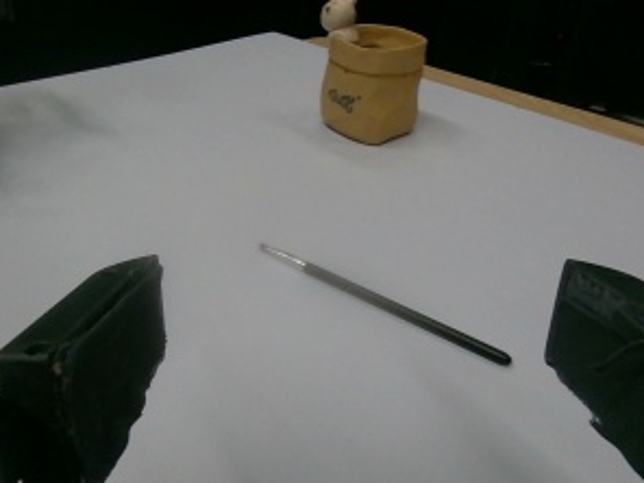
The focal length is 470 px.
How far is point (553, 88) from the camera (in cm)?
174.3
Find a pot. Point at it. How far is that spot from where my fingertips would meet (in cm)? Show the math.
Where the fingertips would meet: pixel (345, 288), depth ≈ 11.2 cm
Pot: pixel (370, 83), depth ≈ 36.2 cm
Ahead = object depth - fingertip depth = 36.2 - 11.2 = 25.0 cm
Right of the fingertips ≈ 3.9 cm
Down from the fingertips ≈ -14.2 cm
Distance = √(ahead² + right² + down²) = √(25.0² + 3.9² + (-14.2)²) = 29.0 cm
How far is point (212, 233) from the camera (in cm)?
29.7
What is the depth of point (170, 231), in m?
0.299
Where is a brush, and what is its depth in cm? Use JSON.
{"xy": [386, 305], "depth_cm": 24.1}
